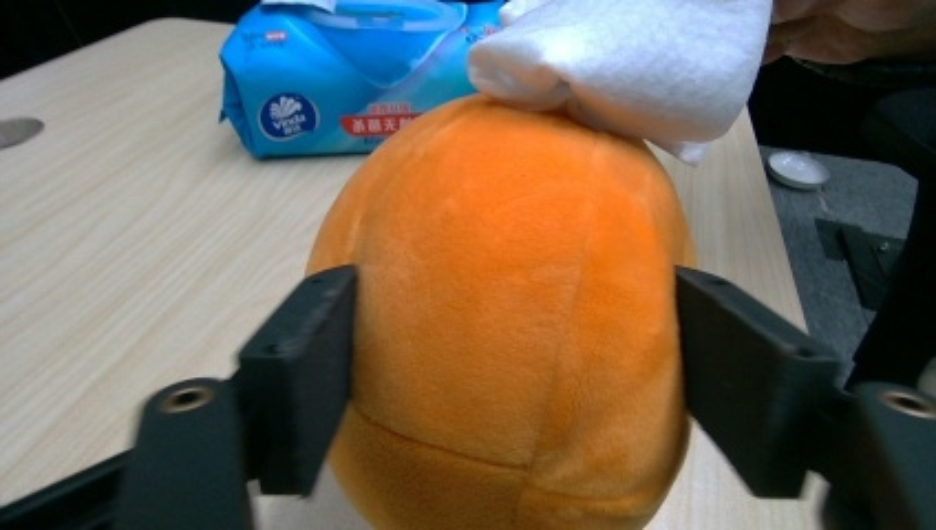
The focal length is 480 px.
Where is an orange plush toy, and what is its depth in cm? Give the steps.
Location: (504, 221)
Edge pixels: (358, 312), (674, 312)
Apparent size = 674 − 358 = 316 px
Physical size ≈ 5.6 cm
Depth = focal length × physical size / apparent size = 480 × 5.6 / 316 = 8.5 cm
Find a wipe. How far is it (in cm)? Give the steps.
Location: (645, 65)
Edge pixels: (471, 81), (753, 81)
Apparent size = 753 − 471 = 282 px
Physical size ≈ 5.4 cm
Depth = focal length × physical size / apparent size = 480 × 5.4 / 282 = 9.2 cm
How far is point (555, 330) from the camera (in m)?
0.075
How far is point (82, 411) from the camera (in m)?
0.184
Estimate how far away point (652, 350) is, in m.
0.079
